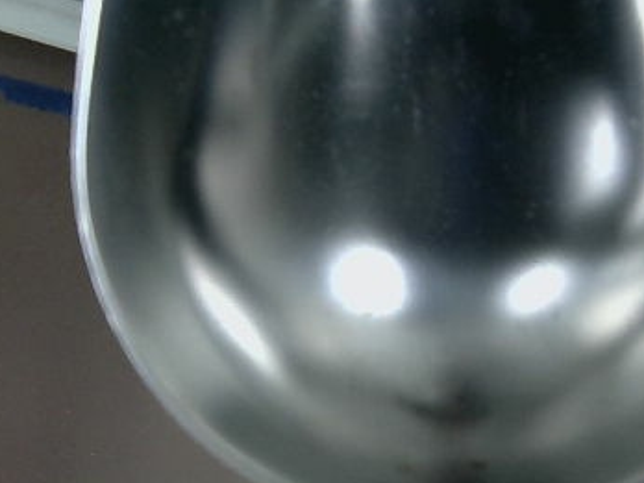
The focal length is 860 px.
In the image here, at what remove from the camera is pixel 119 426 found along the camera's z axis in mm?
405

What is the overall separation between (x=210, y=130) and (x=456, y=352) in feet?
0.20

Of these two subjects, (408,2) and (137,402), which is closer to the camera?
(408,2)

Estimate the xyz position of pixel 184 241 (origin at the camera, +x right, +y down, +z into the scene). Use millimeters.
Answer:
(-24, 0, 151)

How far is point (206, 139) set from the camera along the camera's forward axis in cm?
15.8

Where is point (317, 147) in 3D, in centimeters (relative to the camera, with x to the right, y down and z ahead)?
(-0.1, -1.7, 15.5)

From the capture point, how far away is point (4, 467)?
40.7cm

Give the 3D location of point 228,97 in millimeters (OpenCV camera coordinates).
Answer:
(-17, -26, 158)

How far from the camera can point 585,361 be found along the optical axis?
147 millimetres

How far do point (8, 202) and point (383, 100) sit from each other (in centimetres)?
25.4

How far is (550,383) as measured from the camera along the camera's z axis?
0.14 meters

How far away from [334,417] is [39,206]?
10.00 inches

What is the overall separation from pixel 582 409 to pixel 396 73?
0.220 feet

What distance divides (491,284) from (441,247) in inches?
0.43

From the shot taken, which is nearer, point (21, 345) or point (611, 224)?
point (611, 224)

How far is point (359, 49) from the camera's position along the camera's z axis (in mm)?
153

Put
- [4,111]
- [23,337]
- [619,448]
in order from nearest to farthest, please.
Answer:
[619,448], [4,111], [23,337]

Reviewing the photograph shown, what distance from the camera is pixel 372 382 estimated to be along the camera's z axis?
0.482ft

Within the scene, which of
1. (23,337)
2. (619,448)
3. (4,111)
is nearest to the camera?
(619,448)

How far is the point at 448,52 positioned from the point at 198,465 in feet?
1.02

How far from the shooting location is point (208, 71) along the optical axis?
0.16 meters

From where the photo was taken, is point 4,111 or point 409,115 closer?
point 409,115

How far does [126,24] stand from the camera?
6.31 inches
